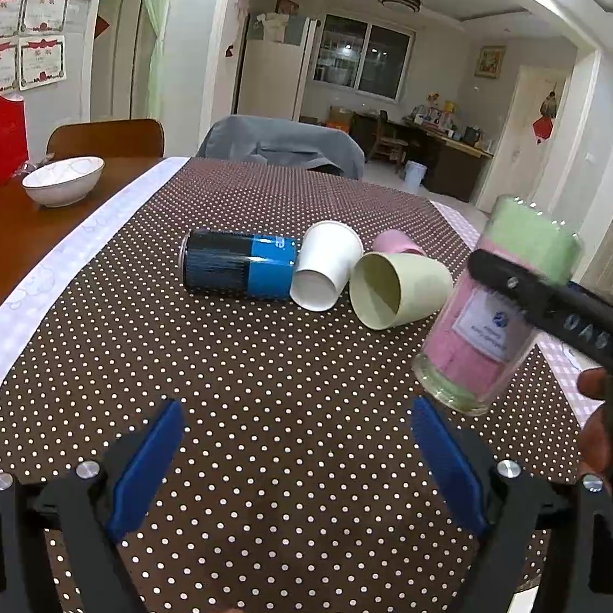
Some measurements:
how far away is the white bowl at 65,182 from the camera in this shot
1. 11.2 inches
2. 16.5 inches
2
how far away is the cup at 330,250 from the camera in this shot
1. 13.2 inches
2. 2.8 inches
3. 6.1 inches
1
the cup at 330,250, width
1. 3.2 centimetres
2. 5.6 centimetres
2
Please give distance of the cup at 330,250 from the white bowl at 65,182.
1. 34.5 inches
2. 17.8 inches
2
